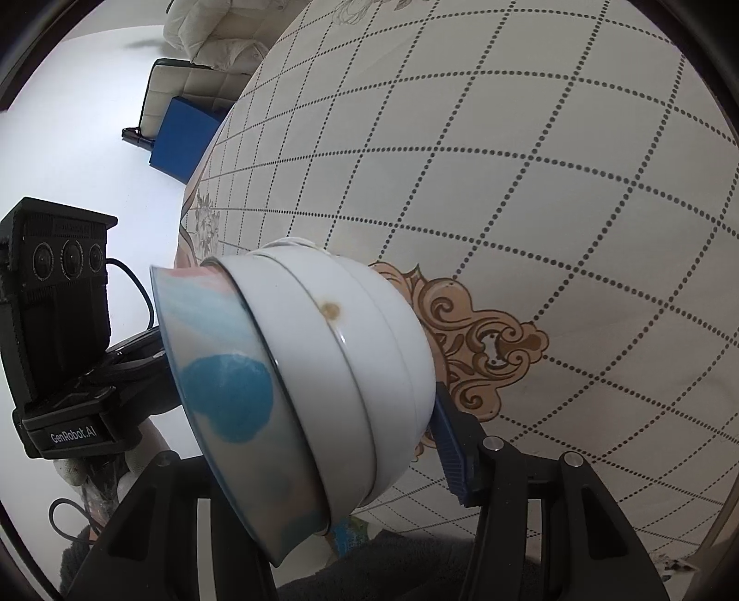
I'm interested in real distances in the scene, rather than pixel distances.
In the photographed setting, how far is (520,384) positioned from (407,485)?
192 mm

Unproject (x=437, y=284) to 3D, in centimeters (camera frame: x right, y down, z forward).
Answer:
(4.8, -2.0, 19.1)

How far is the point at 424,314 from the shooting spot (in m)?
0.20

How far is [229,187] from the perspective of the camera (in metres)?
0.36

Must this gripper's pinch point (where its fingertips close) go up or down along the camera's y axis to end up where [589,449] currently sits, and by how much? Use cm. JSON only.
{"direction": "down", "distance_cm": 5.8}

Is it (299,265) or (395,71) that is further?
(395,71)

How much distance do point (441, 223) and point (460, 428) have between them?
0.13m

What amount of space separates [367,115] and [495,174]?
113 millimetres

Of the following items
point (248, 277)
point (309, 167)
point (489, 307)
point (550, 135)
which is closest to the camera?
point (248, 277)

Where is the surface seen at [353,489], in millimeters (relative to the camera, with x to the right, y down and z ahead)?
(-4, 51, 71)

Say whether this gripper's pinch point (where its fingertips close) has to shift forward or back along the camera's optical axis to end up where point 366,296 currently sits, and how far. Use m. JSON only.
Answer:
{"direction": "back", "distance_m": 0.039}

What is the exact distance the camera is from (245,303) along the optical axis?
0.07 m

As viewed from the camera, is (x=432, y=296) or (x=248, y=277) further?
(x=432, y=296)

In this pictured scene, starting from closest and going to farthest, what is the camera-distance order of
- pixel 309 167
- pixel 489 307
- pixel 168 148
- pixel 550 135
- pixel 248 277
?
pixel 248 277
pixel 550 135
pixel 489 307
pixel 309 167
pixel 168 148

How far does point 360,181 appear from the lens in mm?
208

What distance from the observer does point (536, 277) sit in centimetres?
14.3

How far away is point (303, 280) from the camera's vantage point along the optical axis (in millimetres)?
81

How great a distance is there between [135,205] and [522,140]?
1152mm

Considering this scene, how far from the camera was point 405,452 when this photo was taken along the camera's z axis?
0.280 ft

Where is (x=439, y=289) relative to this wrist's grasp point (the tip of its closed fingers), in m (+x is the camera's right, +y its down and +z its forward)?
(0.049, -0.053, 0.062)

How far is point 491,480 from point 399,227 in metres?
0.17

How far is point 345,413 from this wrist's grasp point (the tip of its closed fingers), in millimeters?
62

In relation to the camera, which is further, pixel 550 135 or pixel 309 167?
pixel 309 167

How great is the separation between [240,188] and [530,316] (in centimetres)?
37.6

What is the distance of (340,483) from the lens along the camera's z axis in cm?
6.7

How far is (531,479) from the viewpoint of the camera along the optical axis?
0.212 ft

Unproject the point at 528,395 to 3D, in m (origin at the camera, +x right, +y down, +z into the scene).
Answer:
(0.109, 0.055, 0.164)
